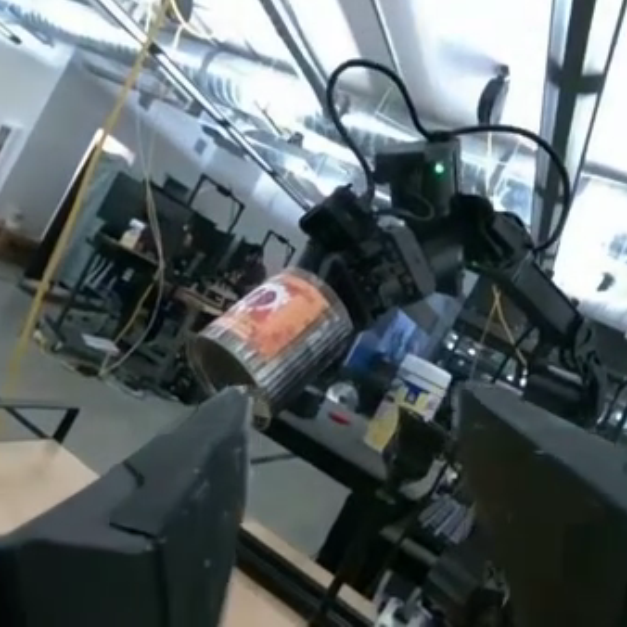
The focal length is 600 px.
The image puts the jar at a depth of 38.1 cm.
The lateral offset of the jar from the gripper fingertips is 2.3 cm left.
